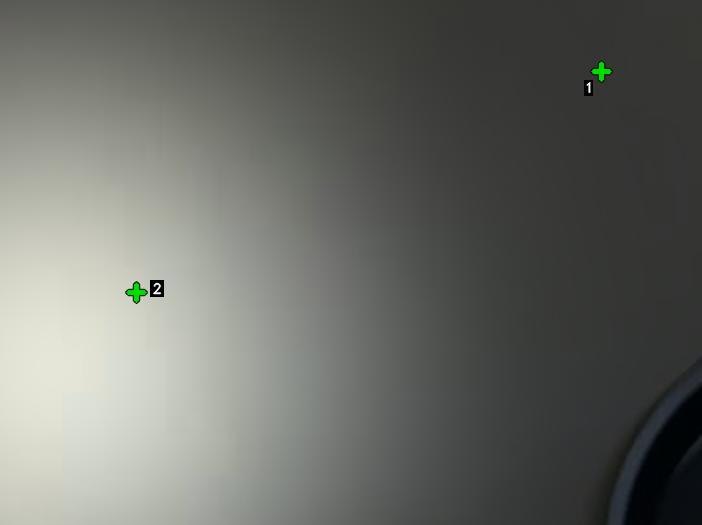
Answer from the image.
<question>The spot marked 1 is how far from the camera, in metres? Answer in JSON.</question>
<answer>{"result_m": 0.272}</answer>
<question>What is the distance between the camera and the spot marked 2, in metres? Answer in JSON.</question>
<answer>{"result_m": 0.269}</answer>
